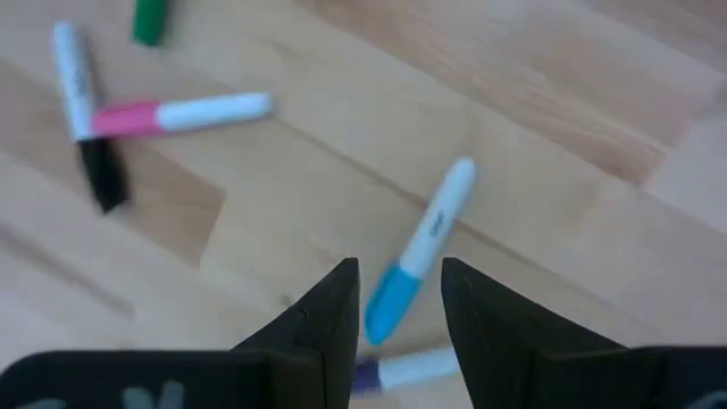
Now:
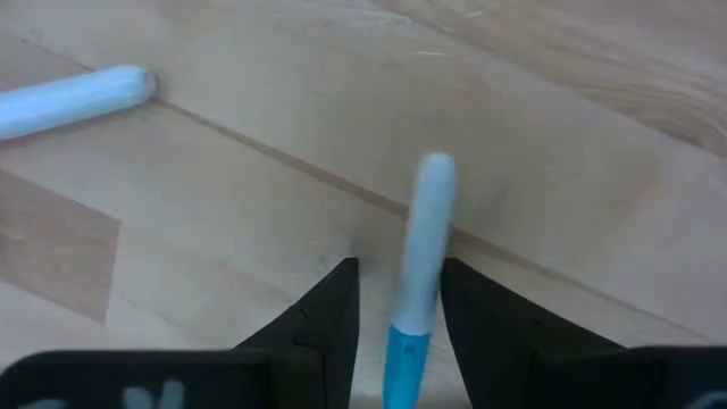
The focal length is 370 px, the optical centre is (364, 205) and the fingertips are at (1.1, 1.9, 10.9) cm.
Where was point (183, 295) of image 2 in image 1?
[259, 252]
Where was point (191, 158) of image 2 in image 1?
[286, 154]
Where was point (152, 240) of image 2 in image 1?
[246, 209]
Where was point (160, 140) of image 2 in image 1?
[268, 140]
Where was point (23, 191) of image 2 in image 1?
[166, 167]
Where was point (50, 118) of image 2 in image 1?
[206, 120]
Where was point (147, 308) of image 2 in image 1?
[230, 259]
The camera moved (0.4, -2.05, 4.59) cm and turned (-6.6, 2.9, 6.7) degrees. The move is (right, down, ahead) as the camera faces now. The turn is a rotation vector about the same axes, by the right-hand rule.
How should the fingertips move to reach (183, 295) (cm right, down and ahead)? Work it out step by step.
Same point in image 1: (259, 252)
Lens distortion: small
Without the rotation = (259, 252) rotated by (6.6, -2.9, -6.7) degrees = (243, 223)
Disparity in y = 223 - 295 = -72 px
Pixels from centre = 223 - 205 = 18 px
Depth = (focal length · move down - pixels from centre · move ahead) / disparity = (370 · (-2.05) - 18 · 4.59) / (-72) = (-758.5 - 82.62) / (-72) = -841.12 / (-72) = 11.7 cm
Right of the camera = (x - centre x) · depth / focal length = (183 - 364) · 11.7 / 370 = -5.7 cm
Down from the camera = (y - centre y) · depth / focal length = (295 - 205) · 11.7 / 370 = 2.8 cm
From the fingertips = (right, down, depth) - fingertips = (-5.7, 2.8, 11.7) - (1.1, 1.9, 10.9) = (-6.8, 0.9, 0.8) cm
If I closed now, would that point be between the fingertips? no
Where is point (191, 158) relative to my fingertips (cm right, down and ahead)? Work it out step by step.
Same point in image 1: (286, 154)
Lens distortion: small
Without the rotation = (286, 154) rotated by (6.6, -2.9, -6.7) degrees = (256, 120)
Disparity in x = 256 - 191 = 65 px
Pixels from centre = 256 - 364 = -108 px
Depth = (focal length · move right - pixels from centre · move ahead) / disparity = (370 · 0.4 - (-108) · 4.59) / 65 = (148 - (-495.72)) / 65 = 643.72 / 65 = 9.9 cm
Right of the camera = (x - centre x) · depth / focal length = (191 - 364) · 9.9 / 370 = -4.6 cm
Down from the camera = (y - centre y) · depth / focal length = (158 - 205) · 9.9 / 370 = -1.3 cm
From the fingertips = (right, down, depth) - fingertips = (-4.6, -1.3, 9.9) - (1.1, 1.9, 10.9) = (-5.7, -3.2, -1.0) cm
If I closed now, would that point be between the fingertips? no
